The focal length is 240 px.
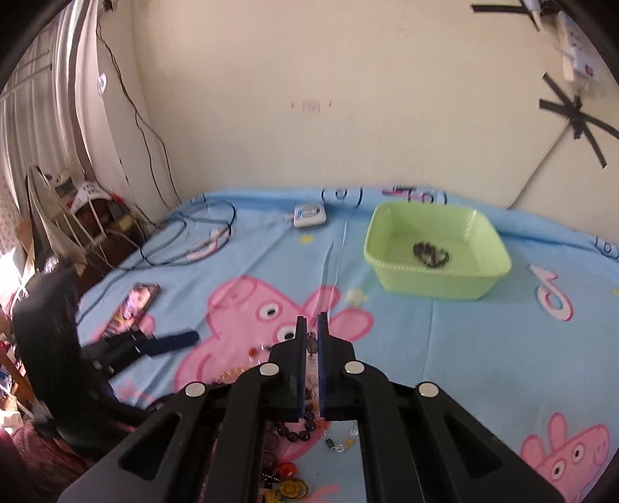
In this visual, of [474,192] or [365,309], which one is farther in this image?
[474,192]

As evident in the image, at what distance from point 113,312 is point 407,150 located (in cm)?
60.3

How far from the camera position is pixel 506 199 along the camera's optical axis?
30.6cm

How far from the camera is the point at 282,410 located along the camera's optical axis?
0.064 metres

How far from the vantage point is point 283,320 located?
0.868 feet

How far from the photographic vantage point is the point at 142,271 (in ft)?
1.342

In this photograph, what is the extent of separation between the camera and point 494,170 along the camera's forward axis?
0.956 feet

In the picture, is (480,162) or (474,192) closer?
(480,162)

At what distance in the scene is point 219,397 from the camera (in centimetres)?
6.8

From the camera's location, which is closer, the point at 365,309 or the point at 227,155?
the point at 365,309

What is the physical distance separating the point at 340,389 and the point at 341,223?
1.202 feet

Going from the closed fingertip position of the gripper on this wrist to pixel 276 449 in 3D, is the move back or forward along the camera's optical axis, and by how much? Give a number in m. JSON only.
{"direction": "forward", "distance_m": 0.020}

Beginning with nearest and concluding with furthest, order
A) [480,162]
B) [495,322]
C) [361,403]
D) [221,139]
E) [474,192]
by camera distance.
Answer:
1. [361,403]
2. [495,322]
3. [480,162]
4. [474,192]
5. [221,139]

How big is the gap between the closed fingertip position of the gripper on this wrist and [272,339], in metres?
0.133

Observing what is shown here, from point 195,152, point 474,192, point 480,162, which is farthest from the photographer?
point 195,152

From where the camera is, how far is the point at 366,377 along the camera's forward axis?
0.073m

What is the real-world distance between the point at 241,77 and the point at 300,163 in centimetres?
24.3

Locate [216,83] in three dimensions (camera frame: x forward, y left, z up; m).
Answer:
(0.400, 0.220, 0.417)

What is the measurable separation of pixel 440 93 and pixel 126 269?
0.704 meters

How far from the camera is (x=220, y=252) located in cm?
40.9

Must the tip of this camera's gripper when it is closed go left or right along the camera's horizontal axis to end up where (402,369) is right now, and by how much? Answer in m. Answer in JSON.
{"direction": "right", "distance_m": 0.082}

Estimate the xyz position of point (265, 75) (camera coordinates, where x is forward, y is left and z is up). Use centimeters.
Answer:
(35.7, 9.2, 37.5)

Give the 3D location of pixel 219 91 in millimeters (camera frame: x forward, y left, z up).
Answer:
(412, 213, 398)

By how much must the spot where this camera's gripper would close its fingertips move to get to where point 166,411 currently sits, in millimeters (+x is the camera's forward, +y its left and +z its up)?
(-77, 46, -9)

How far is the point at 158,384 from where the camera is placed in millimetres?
210

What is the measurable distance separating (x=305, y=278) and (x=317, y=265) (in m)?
0.029

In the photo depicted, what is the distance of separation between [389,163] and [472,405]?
38.5 cm
